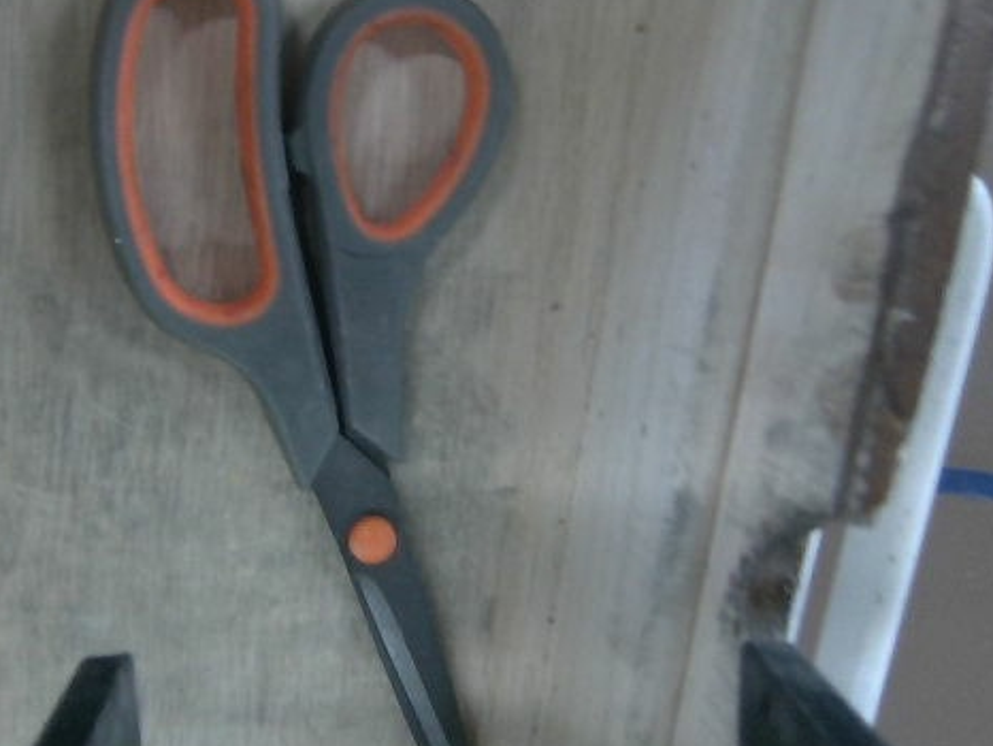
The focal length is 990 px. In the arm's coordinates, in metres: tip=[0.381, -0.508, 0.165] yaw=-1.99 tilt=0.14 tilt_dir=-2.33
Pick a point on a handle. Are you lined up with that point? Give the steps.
Handle: pixel (261, 329)
Spot straight below the gripper: (387, 563)
Gap right in the image ≈ -0.025 m
Gap up in the image ≈ 0.051 m
Image right, in the arm's axes = (cos(yaw), sin(yaw)) = (cos(-1.99), sin(-1.99)) = (-0.407, -0.913)
Image up, in the arm's axes = (-sin(yaw), cos(yaw)) = (0.913, -0.407)
Move = gap right × image right + gap up × image up = -0.025 × (-0.407, -0.913) + 0.051 × (0.913, -0.407) = (0.057, 0.002) m
Target = tip + move = (0.381, -0.508) + (0.057, 0.002) = (0.438, -0.506) m
Distance to move = √(0.057² + 0.002²) = 0.057 m
Lined up (within 0.02 m)? 0.057 ≥ 0.02, so no
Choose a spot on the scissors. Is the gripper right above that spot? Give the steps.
Scissors: pixel (322, 354)
Spot straight below the gripper: (387, 563)
Gap right in the image ≈ -0.013 m
Gap up in the image ≈ 0.046 m
Image right, in the arm's axes = (cos(yaw), sin(yaw)) = (cos(-1.99), sin(-1.99)) = (-0.407, -0.913)
Image up, in the arm's axes = (-sin(yaw), cos(yaw)) = (0.913, -0.407)
Move = gap right × image right + gap up × image up = -0.013 × (-0.407, -0.913) + 0.046 × (0.913, -0.407) = (0.047, -0.007) m
Target = tip + move = (0.381, -0.508) + (0.047, -0.007) = (0.428, -0.515) m
Distance to move = √(0.047² + (-0.007)²) = 0.048 m
Lined up (within 0.02 m)? 0.048 ≥ 0.02, so no
